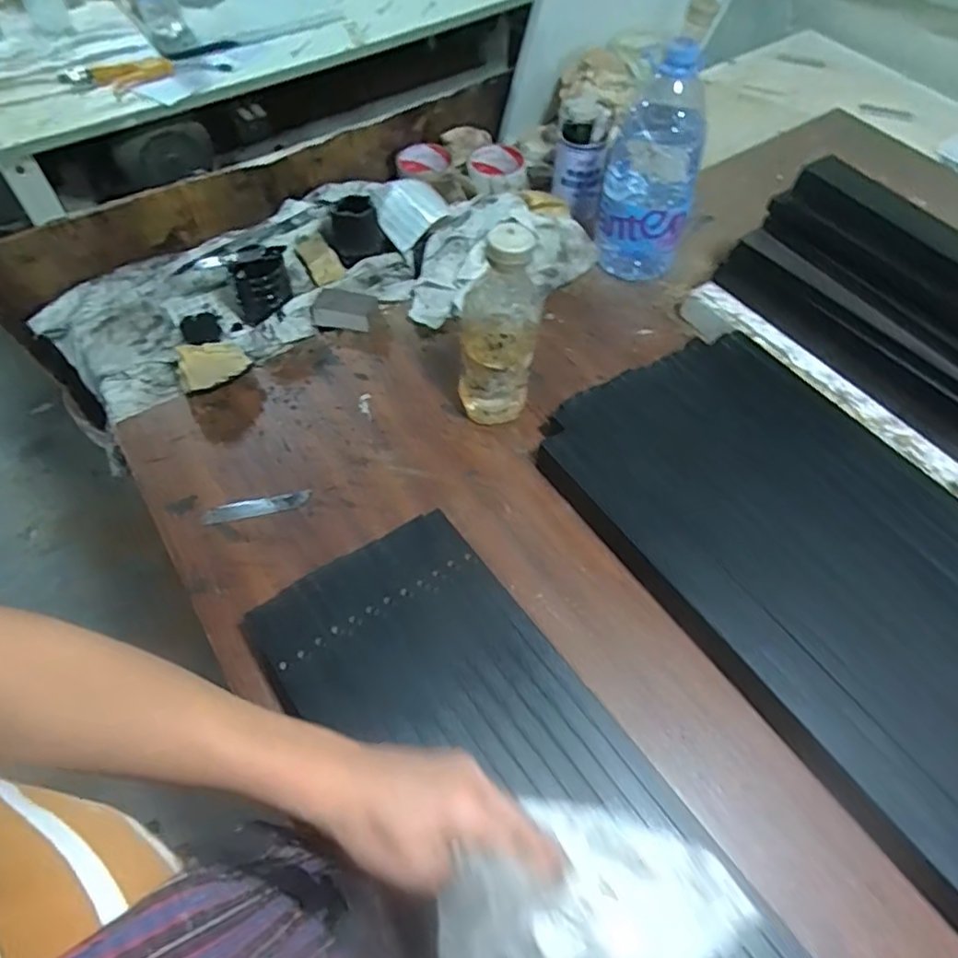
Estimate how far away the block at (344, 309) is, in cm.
74.0
